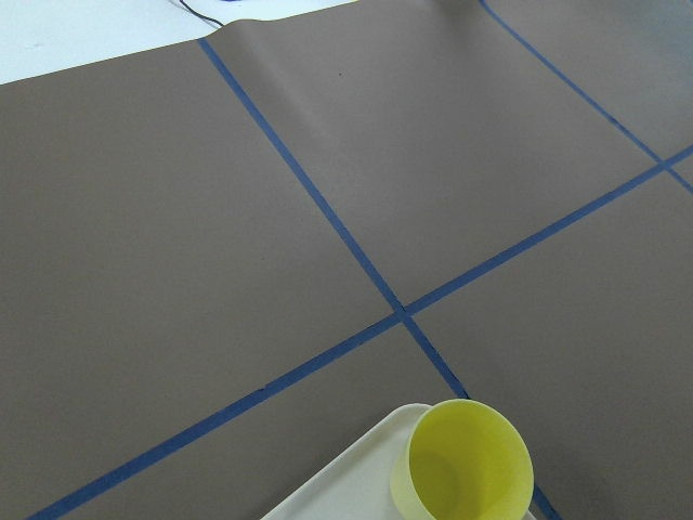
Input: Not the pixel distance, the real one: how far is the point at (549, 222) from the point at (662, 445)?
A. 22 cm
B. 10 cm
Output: A
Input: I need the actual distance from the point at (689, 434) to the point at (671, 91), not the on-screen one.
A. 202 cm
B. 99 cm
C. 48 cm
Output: C
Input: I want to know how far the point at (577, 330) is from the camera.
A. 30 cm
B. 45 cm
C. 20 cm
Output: B
